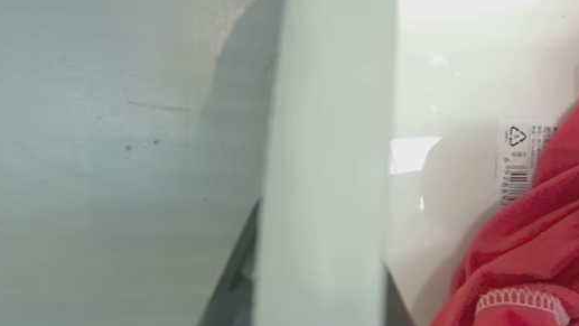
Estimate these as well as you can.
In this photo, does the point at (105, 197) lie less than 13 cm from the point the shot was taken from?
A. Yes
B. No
B
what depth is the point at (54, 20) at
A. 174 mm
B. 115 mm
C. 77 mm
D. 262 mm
A
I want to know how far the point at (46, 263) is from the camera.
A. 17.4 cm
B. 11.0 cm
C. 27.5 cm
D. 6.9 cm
A
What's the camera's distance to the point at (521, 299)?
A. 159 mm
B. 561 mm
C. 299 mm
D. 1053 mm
A
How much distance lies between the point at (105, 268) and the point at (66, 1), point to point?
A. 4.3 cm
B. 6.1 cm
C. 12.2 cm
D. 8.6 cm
D
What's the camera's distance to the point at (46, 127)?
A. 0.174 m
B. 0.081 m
A
